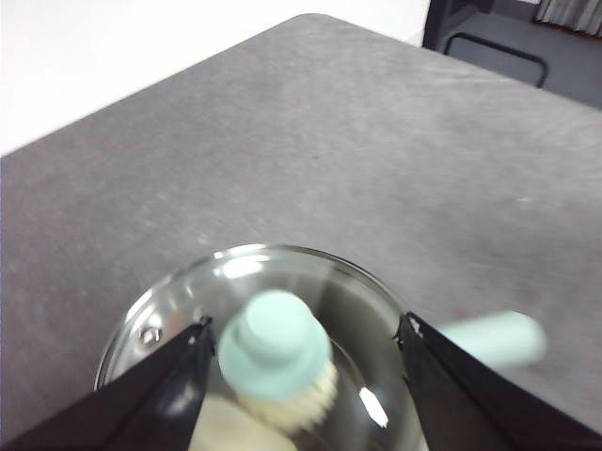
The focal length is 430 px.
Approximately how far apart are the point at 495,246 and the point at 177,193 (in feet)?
1.16

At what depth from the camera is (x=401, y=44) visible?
29.74 inches

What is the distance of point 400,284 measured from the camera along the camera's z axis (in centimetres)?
42.0

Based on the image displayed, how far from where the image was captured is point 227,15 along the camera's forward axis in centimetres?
68.2

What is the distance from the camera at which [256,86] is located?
640 millimetres

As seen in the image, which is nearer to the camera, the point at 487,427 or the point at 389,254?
the point at 487,427

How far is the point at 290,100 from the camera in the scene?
24.56 inches

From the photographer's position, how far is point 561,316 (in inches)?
15.97

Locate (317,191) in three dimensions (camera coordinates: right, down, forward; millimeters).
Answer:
(11, -41, 500)

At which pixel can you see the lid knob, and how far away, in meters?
(274, 333), 0.173 meters

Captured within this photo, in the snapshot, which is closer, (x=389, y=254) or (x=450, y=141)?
(x=389, y=254)

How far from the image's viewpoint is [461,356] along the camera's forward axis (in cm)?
9.3

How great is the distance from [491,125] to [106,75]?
0.53 m

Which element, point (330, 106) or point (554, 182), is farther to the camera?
point (330, 106)

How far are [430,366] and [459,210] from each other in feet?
1.39

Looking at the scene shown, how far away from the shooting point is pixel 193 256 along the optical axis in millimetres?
427

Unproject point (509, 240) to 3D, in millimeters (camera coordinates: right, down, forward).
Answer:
(219, 15, 466)

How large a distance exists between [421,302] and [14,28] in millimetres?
514
